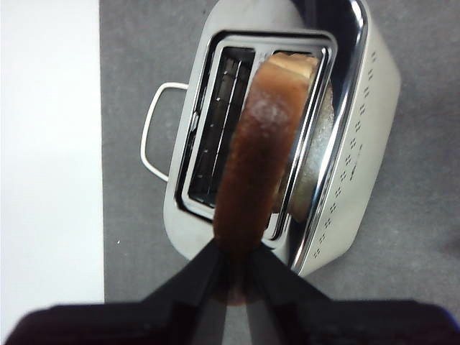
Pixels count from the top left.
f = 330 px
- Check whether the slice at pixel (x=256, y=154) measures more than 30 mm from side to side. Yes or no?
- No.
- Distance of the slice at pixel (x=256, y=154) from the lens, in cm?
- Somewhere near 9.3 cm.
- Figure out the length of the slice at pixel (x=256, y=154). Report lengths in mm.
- Approximately 66 mm.
